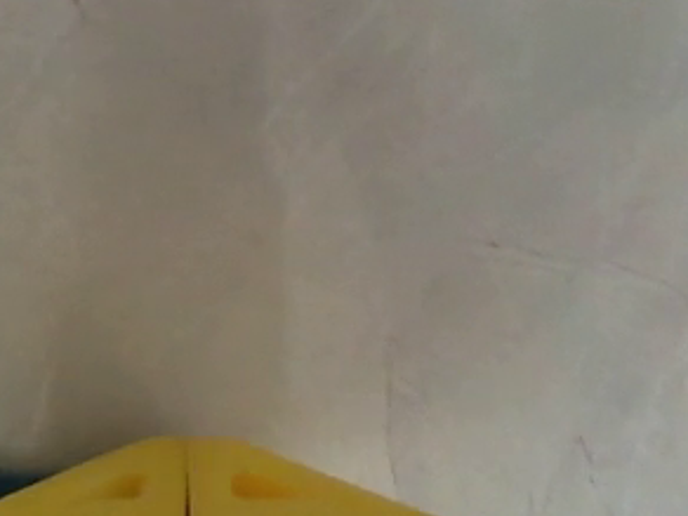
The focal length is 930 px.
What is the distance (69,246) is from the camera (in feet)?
0.27

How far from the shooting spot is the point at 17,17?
0.233ft

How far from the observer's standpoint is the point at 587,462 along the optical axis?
0.12m

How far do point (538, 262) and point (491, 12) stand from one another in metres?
0.03

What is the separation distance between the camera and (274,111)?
0.271 feet

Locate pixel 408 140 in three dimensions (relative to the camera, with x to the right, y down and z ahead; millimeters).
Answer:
(6, -11, 89)

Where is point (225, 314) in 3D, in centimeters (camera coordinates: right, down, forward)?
(-1.2, 0.5, 9.0)

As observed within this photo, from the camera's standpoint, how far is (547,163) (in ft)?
0.31

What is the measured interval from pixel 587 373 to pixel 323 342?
1.25 inches

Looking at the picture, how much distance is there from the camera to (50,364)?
8.6 centimetres

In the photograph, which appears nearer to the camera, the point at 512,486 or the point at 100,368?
the point at 100,368

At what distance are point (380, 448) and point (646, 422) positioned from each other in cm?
3.3

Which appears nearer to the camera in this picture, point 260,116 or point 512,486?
point 260,116

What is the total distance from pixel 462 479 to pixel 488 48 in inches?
1.95

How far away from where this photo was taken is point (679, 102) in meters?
0.10

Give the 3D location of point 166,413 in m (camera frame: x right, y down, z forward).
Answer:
(-0.018, 0.015, 0.093)

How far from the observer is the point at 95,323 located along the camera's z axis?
0.09 meters

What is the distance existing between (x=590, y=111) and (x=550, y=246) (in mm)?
14

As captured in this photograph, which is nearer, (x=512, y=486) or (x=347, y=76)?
(x=347, y=76)

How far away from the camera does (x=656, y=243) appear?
0.10 metres

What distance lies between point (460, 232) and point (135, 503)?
0.04m
